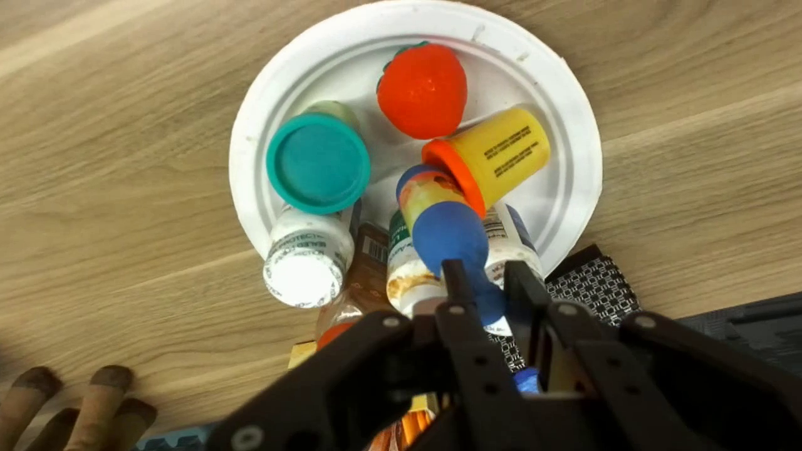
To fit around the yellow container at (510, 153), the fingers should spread 1.5 in.
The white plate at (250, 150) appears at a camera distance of 10.2 in.
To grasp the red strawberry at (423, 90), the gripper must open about 1.8 in.
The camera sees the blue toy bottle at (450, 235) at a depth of 7.4 in.
